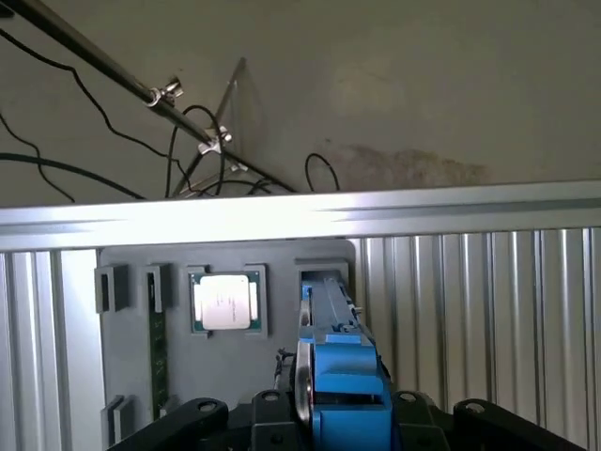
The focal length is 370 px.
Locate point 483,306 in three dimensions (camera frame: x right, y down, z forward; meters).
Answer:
(0.151, 0.063, 0.302)

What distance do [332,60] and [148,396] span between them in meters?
1.099

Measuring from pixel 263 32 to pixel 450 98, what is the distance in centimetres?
61.2

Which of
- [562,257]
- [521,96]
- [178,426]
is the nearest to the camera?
[178,426]

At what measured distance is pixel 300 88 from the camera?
113.6 centimetres

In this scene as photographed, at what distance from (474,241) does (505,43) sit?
1124 mm

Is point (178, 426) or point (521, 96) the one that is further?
point (521, 96)

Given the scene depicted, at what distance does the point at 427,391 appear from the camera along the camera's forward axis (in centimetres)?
30.5

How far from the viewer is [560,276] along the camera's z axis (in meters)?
0.301

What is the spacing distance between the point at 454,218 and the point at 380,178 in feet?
2.792

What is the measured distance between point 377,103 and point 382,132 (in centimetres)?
9.1

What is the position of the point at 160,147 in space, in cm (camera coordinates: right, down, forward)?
(-43.8, -25.9, 115.3)

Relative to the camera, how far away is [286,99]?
44.75 inches

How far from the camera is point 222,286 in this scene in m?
0.284

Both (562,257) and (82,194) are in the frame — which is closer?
(562,257)

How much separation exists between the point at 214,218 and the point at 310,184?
84.4 centimetres

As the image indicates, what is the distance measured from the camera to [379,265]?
0.995 ft

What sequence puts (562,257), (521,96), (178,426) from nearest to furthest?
(178,426), (562,257), (521,96)

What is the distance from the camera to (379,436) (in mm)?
91

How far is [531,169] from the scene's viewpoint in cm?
112.2

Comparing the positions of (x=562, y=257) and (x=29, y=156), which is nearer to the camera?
(x=562, y=257)

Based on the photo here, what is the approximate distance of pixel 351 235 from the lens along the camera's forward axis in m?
0.303

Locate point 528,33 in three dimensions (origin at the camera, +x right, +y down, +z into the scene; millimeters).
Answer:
(704, -605, 1126)
